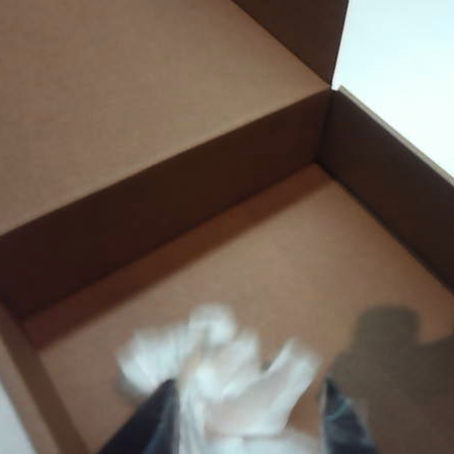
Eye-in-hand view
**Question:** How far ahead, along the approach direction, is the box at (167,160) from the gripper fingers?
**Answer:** 0.136 m along the approach axis.

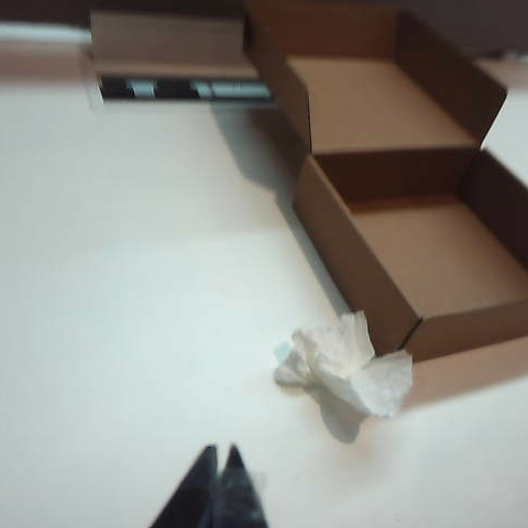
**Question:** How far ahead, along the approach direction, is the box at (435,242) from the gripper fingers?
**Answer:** 0.365 m along the approach axis.

